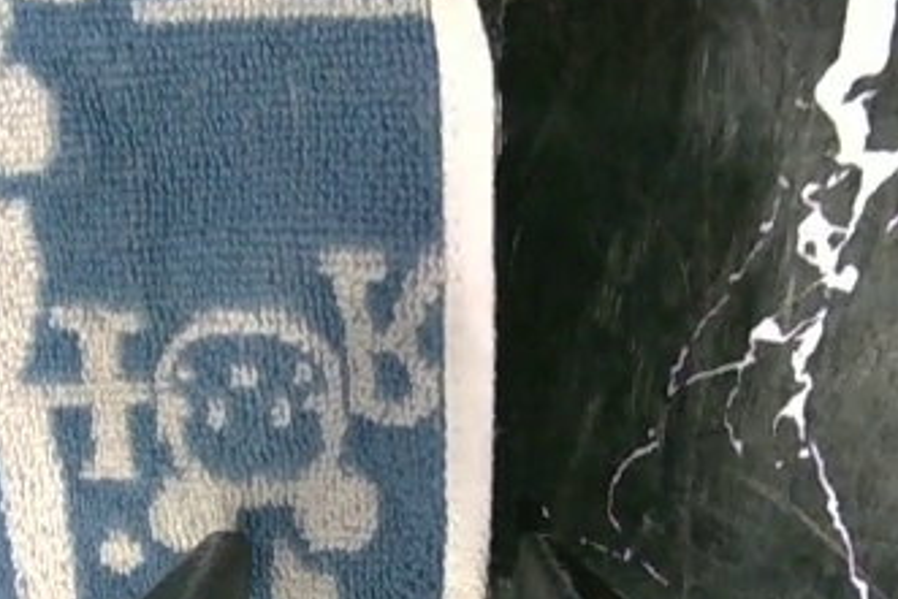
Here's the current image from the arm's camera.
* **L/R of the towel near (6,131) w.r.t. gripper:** left
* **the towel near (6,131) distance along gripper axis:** 3.5 centimeters
